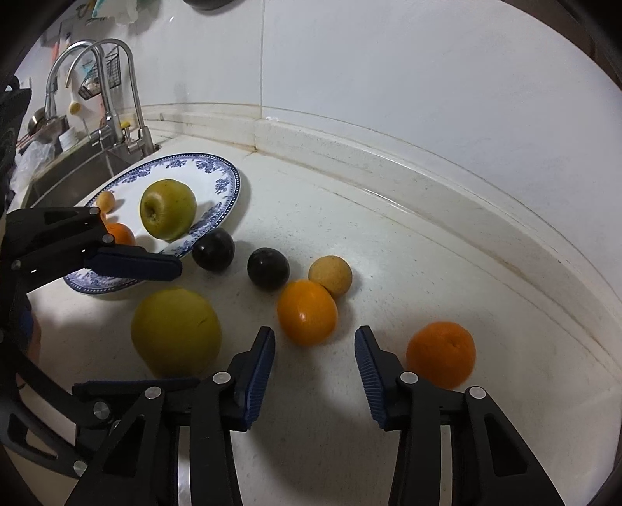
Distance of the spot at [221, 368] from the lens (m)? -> In this image, the depth of the spot at [221, 368] is roughly 0.121m.
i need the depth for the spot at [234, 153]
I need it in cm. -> From the viewpoint of this photo, the spot at [234, 153] is 29.2cm away.
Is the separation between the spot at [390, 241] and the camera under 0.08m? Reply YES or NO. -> NO
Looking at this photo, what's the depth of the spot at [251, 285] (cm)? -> The camera sees the spot at [251, 285] at a depth of 15.9cm.
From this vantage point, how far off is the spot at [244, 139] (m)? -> From the viewpoint of this photo, the spot at [244, 139] is 0.293m away.
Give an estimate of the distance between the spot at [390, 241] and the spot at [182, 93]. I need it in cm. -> Straight-line distance, the spot at [390, 241] to the spot at [182, 93]: 45.1cm.
